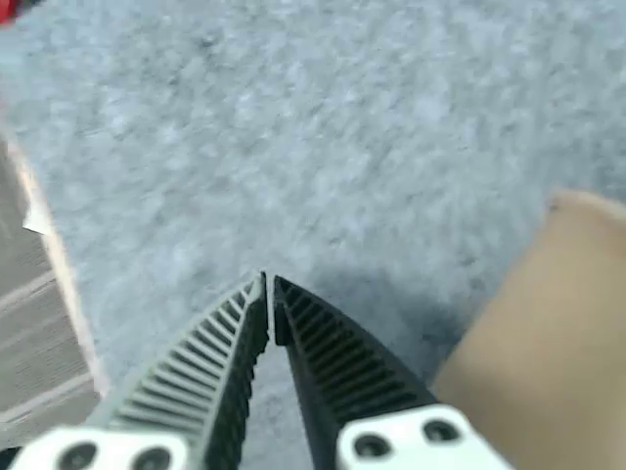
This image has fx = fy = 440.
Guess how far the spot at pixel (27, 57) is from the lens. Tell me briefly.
The range from the camera to the spot at pixel (27, 57) is 173 millimeters.
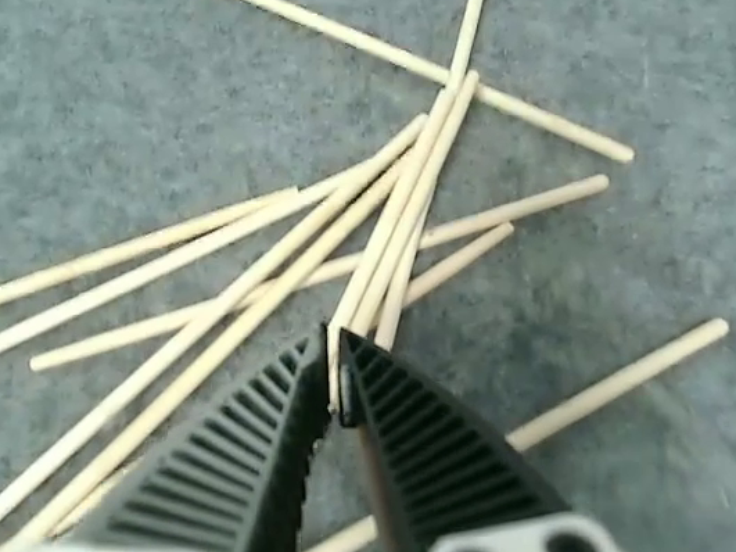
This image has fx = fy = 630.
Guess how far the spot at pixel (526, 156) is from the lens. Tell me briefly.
The range from the camera to the spot at pixel (526, 156) is 185 millimeters.
